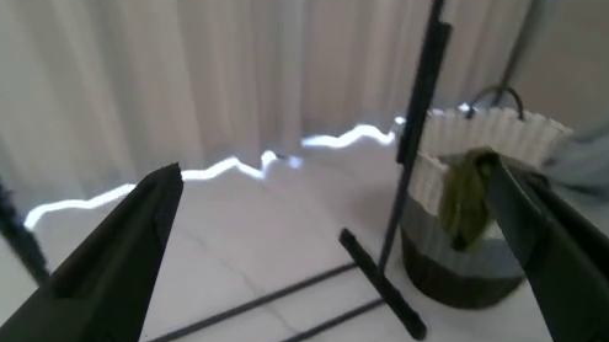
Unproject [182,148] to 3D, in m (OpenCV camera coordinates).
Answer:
(-0.431, -0.080, 1.422)

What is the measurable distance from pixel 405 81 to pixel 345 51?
342 mm

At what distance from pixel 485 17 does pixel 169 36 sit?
1259 mm

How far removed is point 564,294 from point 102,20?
1.202 meters

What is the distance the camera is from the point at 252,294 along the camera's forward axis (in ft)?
3.669

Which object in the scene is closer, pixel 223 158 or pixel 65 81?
pixel 65 81

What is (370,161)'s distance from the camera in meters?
1.612

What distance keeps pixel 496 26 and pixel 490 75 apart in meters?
0.228

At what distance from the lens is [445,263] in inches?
39.57

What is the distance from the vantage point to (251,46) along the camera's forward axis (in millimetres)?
1263

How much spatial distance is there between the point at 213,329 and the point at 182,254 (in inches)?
11.26

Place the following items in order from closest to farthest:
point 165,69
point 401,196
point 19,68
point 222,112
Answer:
point 401,196, point 19,68, point 165,69, point 222,112

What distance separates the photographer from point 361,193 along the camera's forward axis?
146.5 centimetres

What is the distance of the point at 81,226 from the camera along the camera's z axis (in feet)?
4.217

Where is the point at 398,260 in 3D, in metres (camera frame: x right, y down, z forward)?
(0.289, 0.275, 1.213)

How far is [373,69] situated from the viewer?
5.155ft

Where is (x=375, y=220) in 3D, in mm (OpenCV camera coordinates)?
(246, 172, 1357)

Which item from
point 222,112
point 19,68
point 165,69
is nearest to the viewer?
point 19,68

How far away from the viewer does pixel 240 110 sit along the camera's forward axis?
4.580ft

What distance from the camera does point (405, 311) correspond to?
41.73 inches

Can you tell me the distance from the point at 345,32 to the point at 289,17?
9.37 inches

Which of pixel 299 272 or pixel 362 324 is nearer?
pixel 362 324

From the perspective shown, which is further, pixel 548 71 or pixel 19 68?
pixel 548 71
